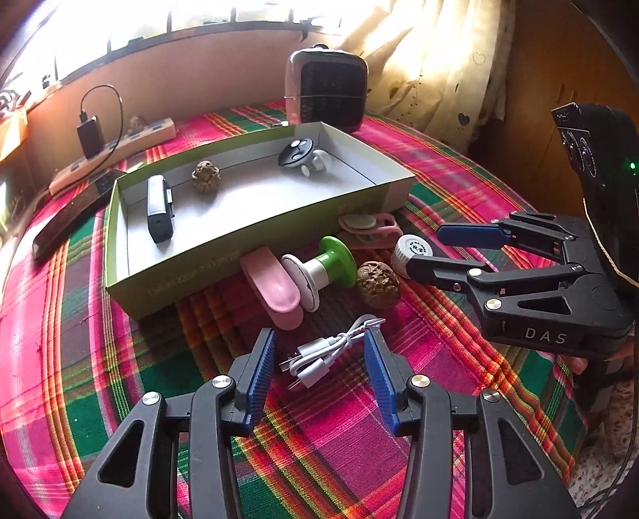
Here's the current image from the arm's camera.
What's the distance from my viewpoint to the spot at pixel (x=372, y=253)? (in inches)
6.8
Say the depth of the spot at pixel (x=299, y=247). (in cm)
16.4
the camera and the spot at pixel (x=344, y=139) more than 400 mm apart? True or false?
False.
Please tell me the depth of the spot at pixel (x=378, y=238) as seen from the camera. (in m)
0.167
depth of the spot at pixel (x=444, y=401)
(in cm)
6.4
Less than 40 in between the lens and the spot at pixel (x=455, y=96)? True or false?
True.
